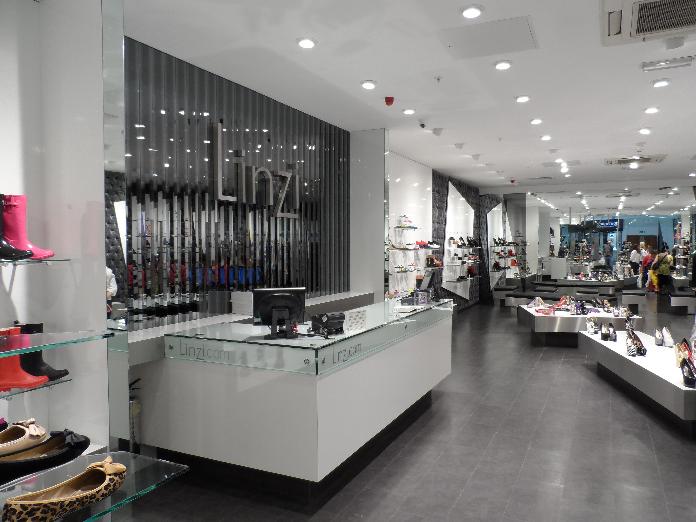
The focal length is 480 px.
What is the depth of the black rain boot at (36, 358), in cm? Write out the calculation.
Edges: (18, 320), (49, 380)
True size ≈ 40.5 cm
Size in pixels = sqrt((49 - 18)^2 + (380 - 320)^2) = 68 px
Depth = focal length * true size / size in pixels = 480 * 40.5 / 68 = 285.9 cm
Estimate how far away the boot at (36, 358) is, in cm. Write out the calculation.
Edges: (18, 320), (50, 380)
True size ≈ 40.4 cm
Size in pixels = sqrt((50 - 18)^2 + (380 - 320)^2) = 68 px
Depth = focal length * true size / size in pixels = 480 * 40.4 / 68 = 285.2 cm
